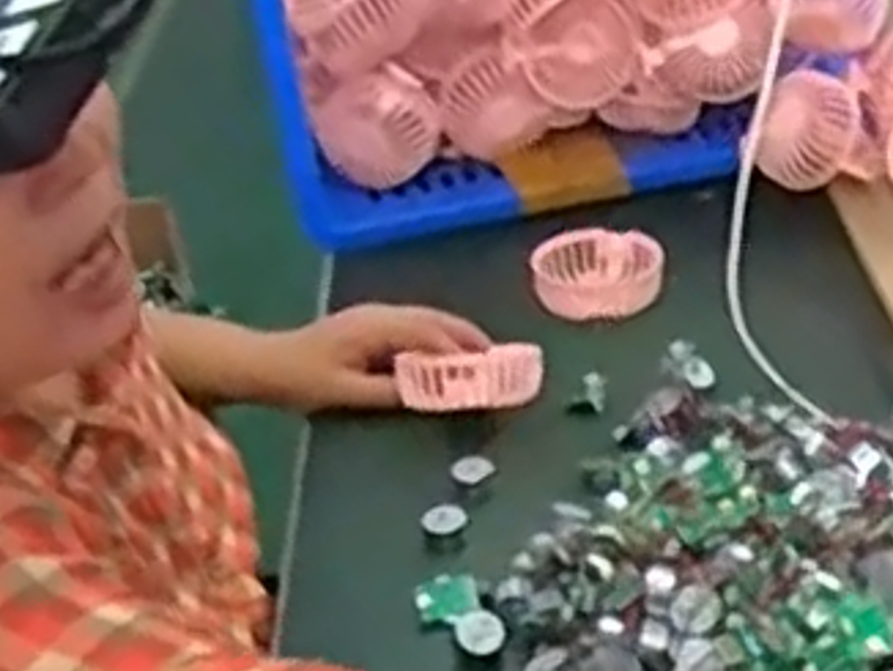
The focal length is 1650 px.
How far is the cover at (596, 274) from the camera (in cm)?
115.9
